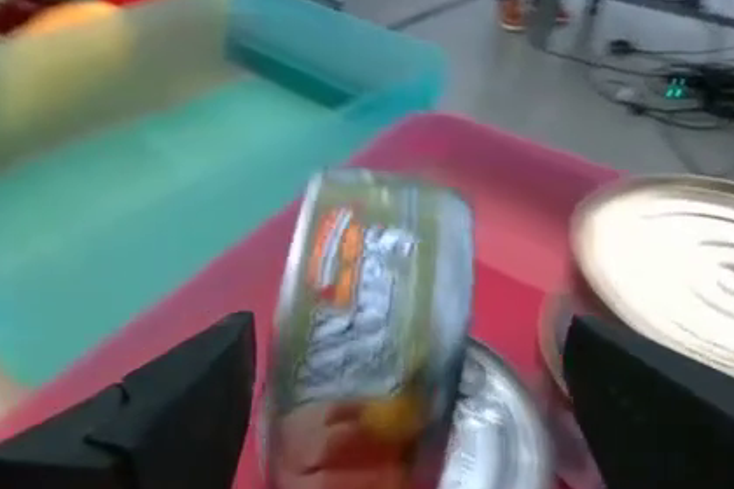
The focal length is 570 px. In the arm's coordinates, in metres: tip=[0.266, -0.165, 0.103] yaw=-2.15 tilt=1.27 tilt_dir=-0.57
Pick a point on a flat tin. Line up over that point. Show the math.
Flat tin: at (491, 463)
Where the gripper would land: (407, 333)
Offset right in the picture ≈ 0.026 m
Offset up in the picture ≈ 0.013 m (as if seen from straight overhead; perspective puts the point's pixel below the landing spot)
Picture right, in the arm's axes = (cos(yaw), sin(yaw)) = (cos(-2.15), sin(-2.15)) = (-0.547, -0.837)
Picture up, in the arm's axes = (-sin(yaw), cos(yaw)) = (0.837, -0.547)
Move = offset right * picture right + offset up * picture up = 0.026 * (-0.547, -0.837) + 0.013 * (0.837, -0.547) = (-0.003, -0.029) m
New position = tip + move = (0.266, -0.165) + (-0.003, -0.029) = (0.263, -0.194) m
Distance to move = sqrt((-0.003)^2 + (-0.029)^2) = 0.029 m
Already lined up (within 0.02 m)? 0.029 >= 0.02, so no
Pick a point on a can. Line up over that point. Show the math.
Can: at (367, 341)
Where the gripper would land: (407, 333)
Offset right in the picture ≈ -0.008 m
Offset up in the picture ≈ -0.004 m
Picture right, in the arm's axes = (cos(yaw), sin(yaw)) = (cos(-2.15), sin(-2.15)) = (-0.547, -0.837)
Picture up, in the arm's axes = (-sin(yaw), cos(yaw)) = (0.837, -0.547)
Move = offset right * picture right + offset up * picture up = -0.008 * (-0.547, -0.837) + (-0.004) * (0.837, -0.547) = (0.001, 0.009) m
New position = tip + move = (0.266, -0.165) + (0.001, 0.009) = (0.267, -0.156) m
Distance to move = sqrt(0.001^2 + 0.009^2) = 0.009 m
Already lined up (within 0.02 m)? 0.009 < 0.02, so yes
